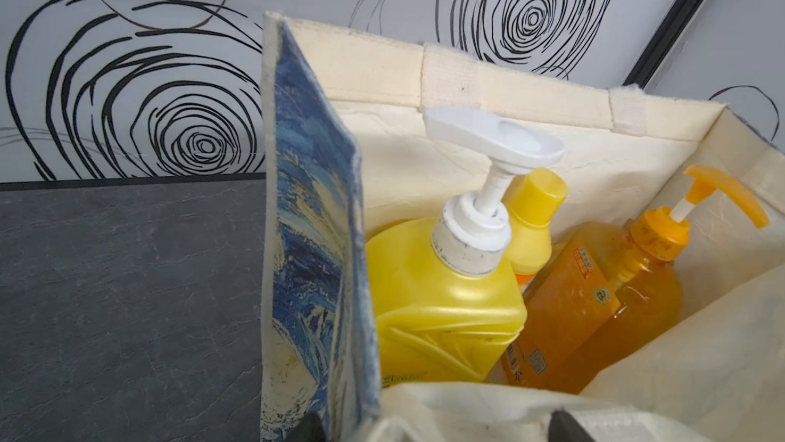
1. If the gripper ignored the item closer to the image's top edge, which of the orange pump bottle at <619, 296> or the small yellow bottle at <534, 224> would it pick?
the orange pump bottle
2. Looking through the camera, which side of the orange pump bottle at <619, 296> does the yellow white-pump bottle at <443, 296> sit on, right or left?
left
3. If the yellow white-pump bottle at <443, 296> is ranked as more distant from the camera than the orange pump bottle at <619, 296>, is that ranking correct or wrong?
wrong
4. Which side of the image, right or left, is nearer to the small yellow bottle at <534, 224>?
right
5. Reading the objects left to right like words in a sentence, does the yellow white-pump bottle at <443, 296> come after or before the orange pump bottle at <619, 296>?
before
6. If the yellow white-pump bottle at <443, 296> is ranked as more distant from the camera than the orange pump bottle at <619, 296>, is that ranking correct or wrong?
wrong
